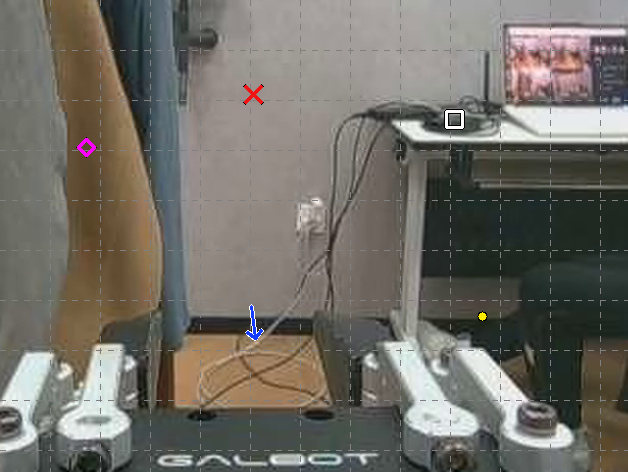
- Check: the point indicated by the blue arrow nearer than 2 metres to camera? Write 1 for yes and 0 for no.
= 0
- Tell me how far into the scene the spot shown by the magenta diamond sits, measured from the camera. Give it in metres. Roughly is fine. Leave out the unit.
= 0.8
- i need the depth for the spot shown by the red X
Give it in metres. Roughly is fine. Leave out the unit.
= 2.4
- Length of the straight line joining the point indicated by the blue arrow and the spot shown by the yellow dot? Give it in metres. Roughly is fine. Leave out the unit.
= 0.7
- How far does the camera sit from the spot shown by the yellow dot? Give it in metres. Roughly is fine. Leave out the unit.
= 2.6
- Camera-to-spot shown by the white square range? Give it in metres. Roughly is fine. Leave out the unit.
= 2.1
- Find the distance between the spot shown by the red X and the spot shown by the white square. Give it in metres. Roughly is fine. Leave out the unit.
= 0.6
